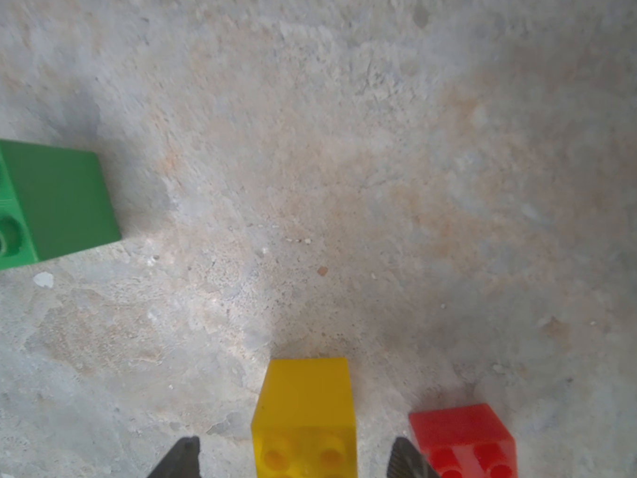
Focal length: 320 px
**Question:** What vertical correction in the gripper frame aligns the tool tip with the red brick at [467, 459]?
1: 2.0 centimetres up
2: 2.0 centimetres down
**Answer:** 2

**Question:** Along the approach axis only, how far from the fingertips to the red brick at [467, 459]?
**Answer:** 1.1 centimetres.

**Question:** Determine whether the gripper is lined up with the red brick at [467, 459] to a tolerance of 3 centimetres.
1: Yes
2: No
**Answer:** 2

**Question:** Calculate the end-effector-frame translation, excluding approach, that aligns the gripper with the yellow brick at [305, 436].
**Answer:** 0.3 centimetres right and 0.6 centimetres up.

